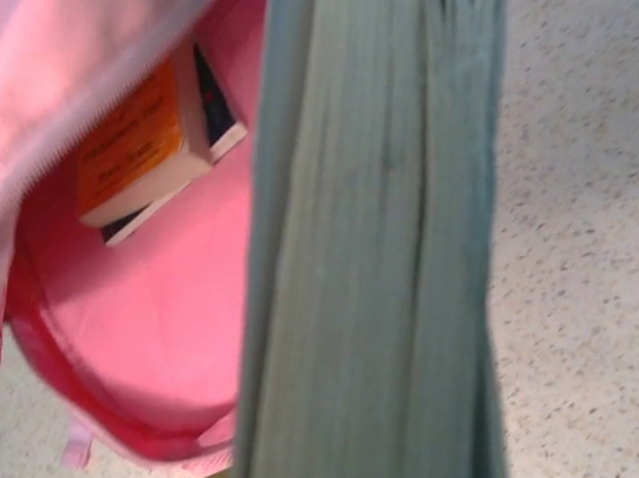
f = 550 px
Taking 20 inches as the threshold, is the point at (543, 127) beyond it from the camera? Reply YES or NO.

NO

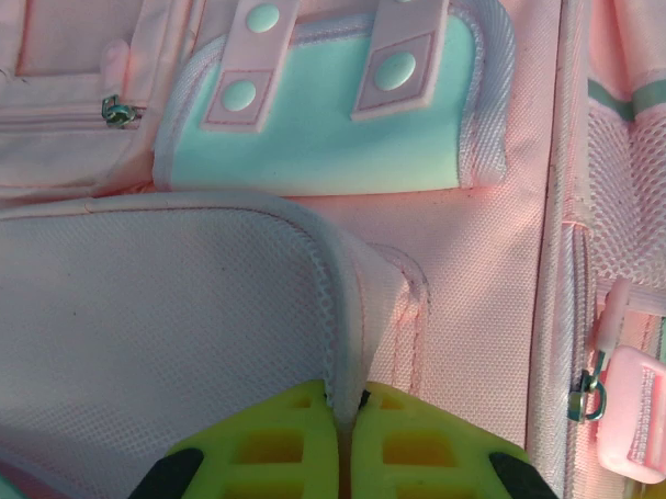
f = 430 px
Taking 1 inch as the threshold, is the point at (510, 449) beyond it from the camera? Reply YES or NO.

YES

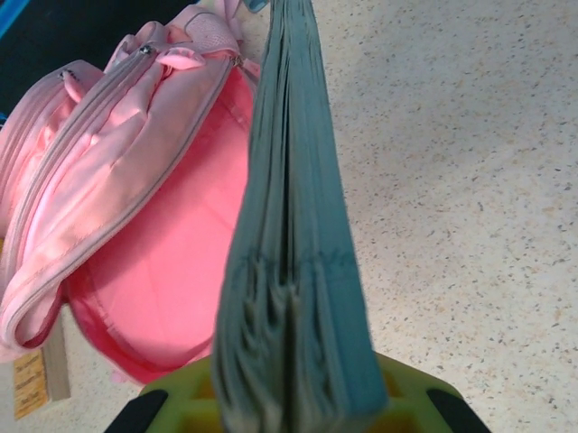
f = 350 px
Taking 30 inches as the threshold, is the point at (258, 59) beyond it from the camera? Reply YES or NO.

NO

